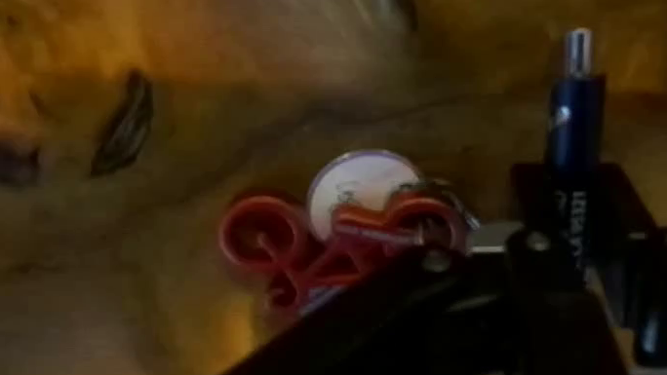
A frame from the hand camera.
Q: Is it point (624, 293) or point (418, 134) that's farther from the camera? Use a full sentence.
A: In terms of distance to the camera, between point (624, 293) and point (418, 134) the larger belongs to point (418, 134).
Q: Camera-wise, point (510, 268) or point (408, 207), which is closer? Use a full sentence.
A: For point (510, 268) versus point (408, 207), closer to the camera is point (510, 268).
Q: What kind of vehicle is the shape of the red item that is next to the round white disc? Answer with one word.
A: Bicycle
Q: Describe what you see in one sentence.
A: A red bicycle-shaped item, a round whitish disc and a dark blue pen-like object with a silver tip are seen over a brown wood-like surface, with black gripper parts at the lower right.
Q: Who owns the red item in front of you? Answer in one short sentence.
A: I can't tell who owns it from the photo.
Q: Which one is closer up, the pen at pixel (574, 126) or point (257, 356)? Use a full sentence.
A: Between the pen at pixel (574, 126) and point (257, 356), the lens is nearest to point (257, 356).
